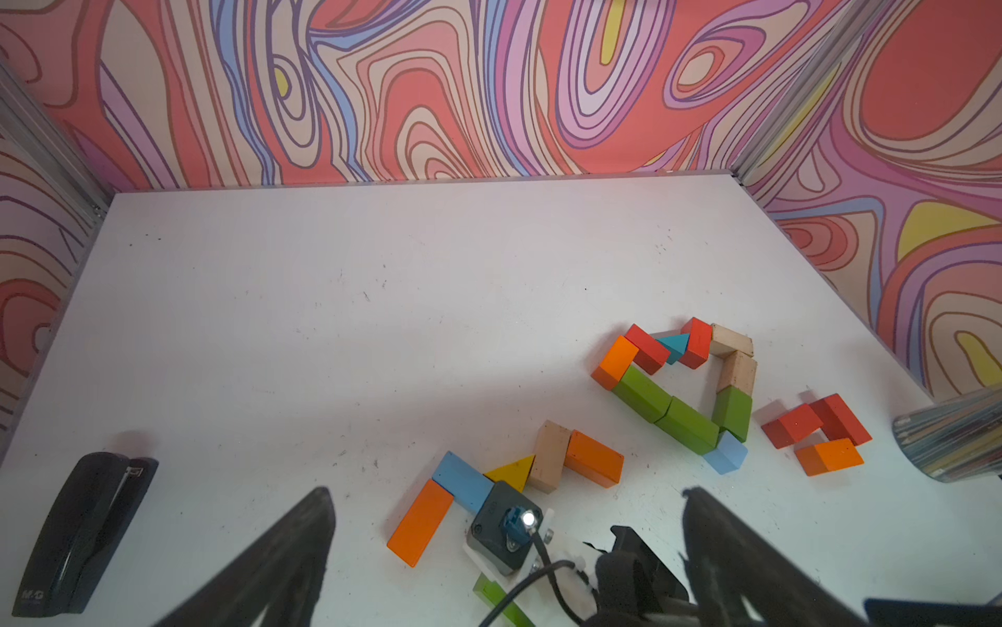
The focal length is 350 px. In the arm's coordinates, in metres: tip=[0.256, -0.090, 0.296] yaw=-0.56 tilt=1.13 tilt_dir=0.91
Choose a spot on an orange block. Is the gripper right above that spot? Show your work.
Orange block: at (422, 519)
Where the gripper would land: (440, 568)
Gap right in the picture ≈ -0.020 m
Gap up in the picture ≈ 0.032 m
Picture right, in the arm's axes = (cos(yaw), sin(yaw)) = (cos(-0.56), sin(-0.56)) = (0.847, -0.531)
Picture up, in the arm's axes = (-sin(yaw), cos(yaw)) = (0.531, 0.847)
Move = gap right × picture right + gap up × picture up = -0.020 × (0.847, -0.531) + 0.032 × (0.531, 0.847) = (0.000, 0.038) m
Goal = tip + move = (0.256, -0.090) + (0.000, 0.038) = (0.256, -0.052) m
Distance to move = √(0.000² + 0.038²) = 0.038 m
Lined up (within 0.02 m)? 0.038 ≥ 0.02, so no
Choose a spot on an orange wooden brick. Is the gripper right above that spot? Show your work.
Orange wooden brick: at (610, 371)
Where the gripper would land: (440, 568)
Gap right in the picture ≈ 0.187 m
Gap up in the picture ≈ 0.186 m
Picture right, in the arm's axes = (cos(yaw), sin(yaw)) = (cos(-0.56), sin(-0.56)) = (0.847, -0.531)
Picture up, in the arm's axes = (-sin(yaw), cos(yaw)) = (0.531, 0.847)
Move = gap right × picture right + gap up × picture up = 0.187 × (0.847, -0.531) + 0.186 × (0.531, 0.847) = (0.257, 0.058) m
Goal = tip + move = (0.256, -0.090) + (0.257, 0.058) = (0.513, -0.032) m
Distance to move = √(0.257² + 0.058²) = 0.263 m
Lined up (within 0.02 m)? 0.263 ≥ 0.02, so no
